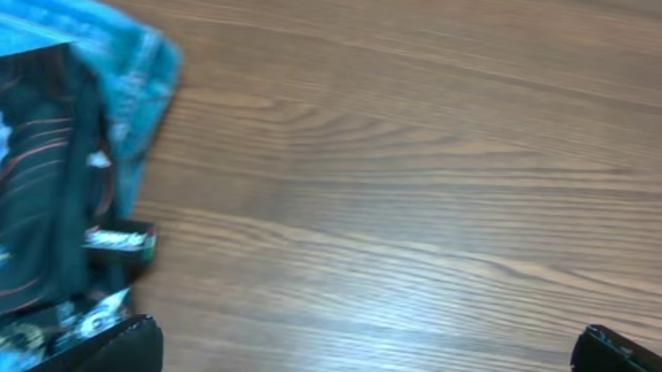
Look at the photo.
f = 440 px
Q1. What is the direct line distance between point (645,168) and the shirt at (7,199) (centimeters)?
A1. I get 54 centimeters.

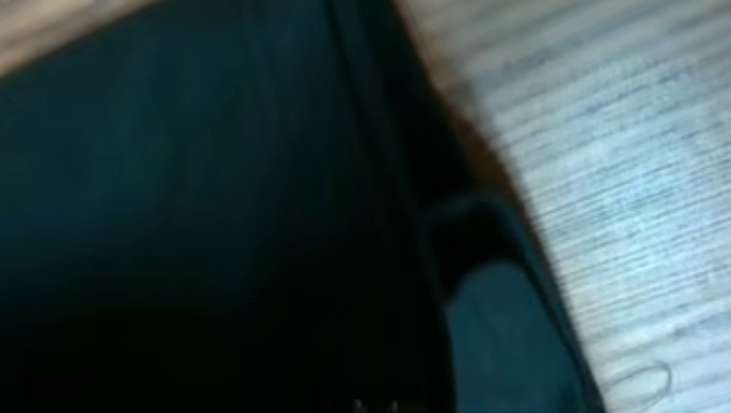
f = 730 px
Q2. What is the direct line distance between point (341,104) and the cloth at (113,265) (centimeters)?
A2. I get 9 centimeters.

